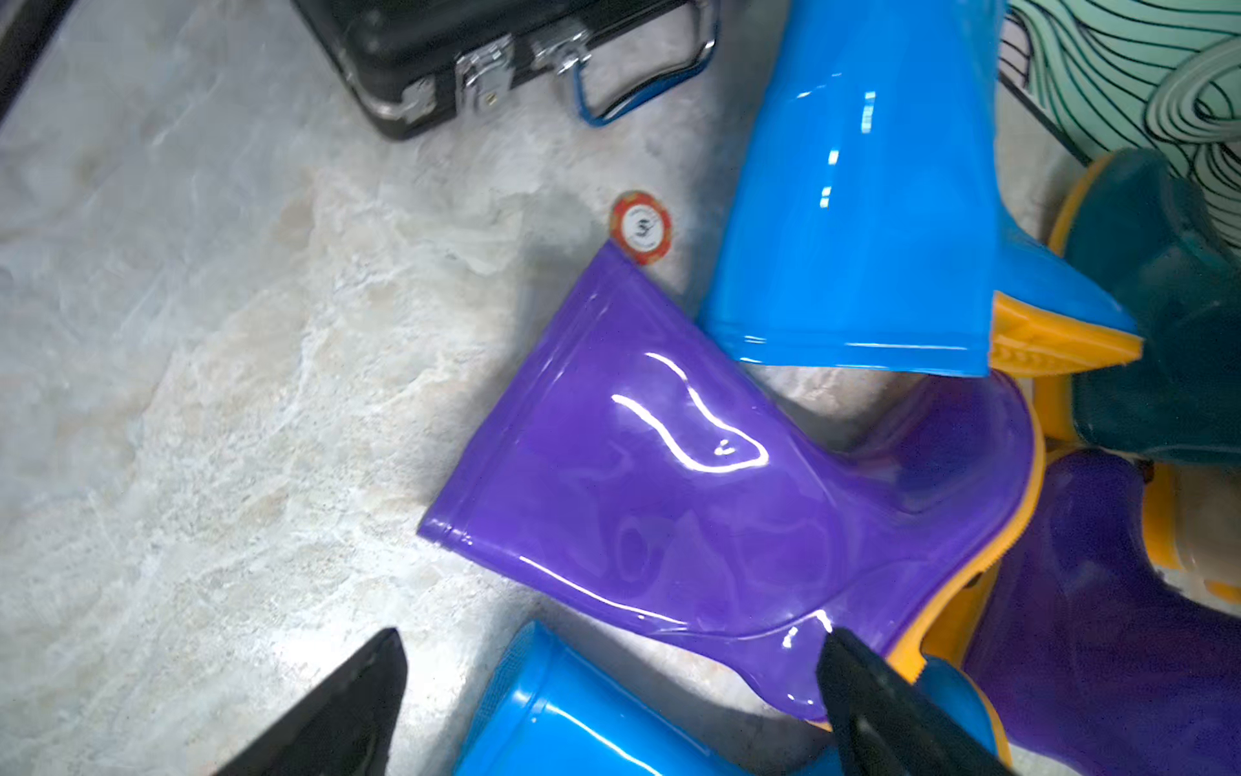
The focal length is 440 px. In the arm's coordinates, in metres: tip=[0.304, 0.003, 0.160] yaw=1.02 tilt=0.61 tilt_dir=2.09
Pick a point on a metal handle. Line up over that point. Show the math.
Metal handle: pixel (575, 55)
Spot straight below the gripper: (533, 521)
Offset right in the image ≈ 0.019 m
Offset up in the image ≈ 0.217 m
Image right, in the arm's axes = (cos(yaw), sin(yaw)) = (cos(1.02), sin(1.02)) = (0.523, 0.852)
Image up, in the arm's axes = (-sin(yaw), cos(yaw)) = (-0.852, 0.523)
Move = offset right × image right + offset up × image up = 0.019 × (0.523, 0.852) + 0.217 × (-0.852, 0.523) = (-0.175, 0.130) m
New position = tip + move = (0.304, 0.003) + (-0.175, 0.130) = (0.129, 0.133) m
Distance to move = √((-0.175)² + 0.130²) = 0.218 m
Lined up before moving (within 0.02 m)? 0.218 ≥ 0.02, so no
